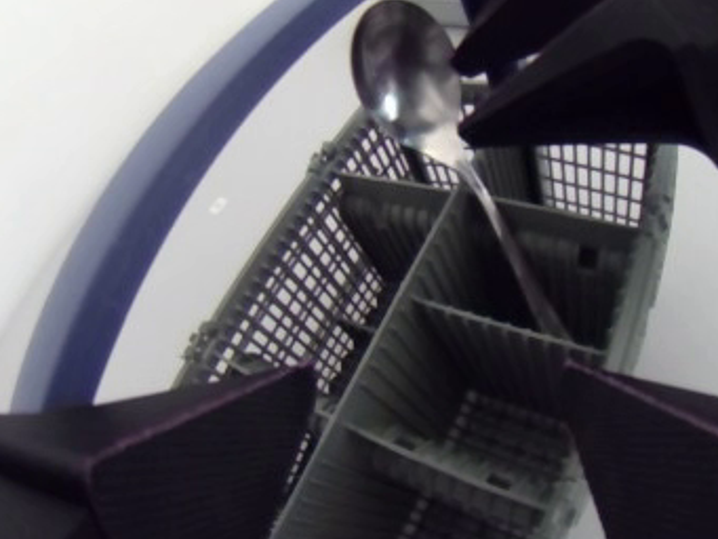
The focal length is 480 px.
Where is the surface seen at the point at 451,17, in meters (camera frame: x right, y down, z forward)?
(0.090, -0.270, 0.454)

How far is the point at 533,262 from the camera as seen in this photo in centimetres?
18.9

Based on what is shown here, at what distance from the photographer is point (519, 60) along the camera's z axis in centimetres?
16.0

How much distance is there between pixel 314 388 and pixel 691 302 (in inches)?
8.94

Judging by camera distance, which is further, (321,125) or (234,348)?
(321,125)

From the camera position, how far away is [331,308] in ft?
0.801

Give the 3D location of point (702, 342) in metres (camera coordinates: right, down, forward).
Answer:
(0.183, 0.041, 0.207)

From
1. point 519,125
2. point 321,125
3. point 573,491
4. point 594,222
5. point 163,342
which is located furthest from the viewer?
point 321,125

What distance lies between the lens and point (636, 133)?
119 millimetres

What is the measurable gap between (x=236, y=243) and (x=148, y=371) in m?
0.133

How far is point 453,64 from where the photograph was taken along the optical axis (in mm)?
164

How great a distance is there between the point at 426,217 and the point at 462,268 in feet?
0.099

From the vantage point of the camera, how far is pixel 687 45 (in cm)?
7.5

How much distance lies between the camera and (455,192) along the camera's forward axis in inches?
7.14

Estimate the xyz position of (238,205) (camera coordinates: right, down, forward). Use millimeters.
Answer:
(-113, -59, 432)

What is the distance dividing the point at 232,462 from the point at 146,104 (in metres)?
0.661

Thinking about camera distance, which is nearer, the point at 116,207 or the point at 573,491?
the point at 116,207

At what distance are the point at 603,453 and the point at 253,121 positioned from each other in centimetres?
50.8

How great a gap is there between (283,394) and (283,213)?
129mm

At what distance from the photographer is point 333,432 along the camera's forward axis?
14.9cm

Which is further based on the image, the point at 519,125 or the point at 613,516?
the point at 519,125

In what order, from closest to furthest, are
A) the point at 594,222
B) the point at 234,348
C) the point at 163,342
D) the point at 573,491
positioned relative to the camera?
the point at 573,491 → the point at 594,222 → the point at 234,348 → the point at 163,342

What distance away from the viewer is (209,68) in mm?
84
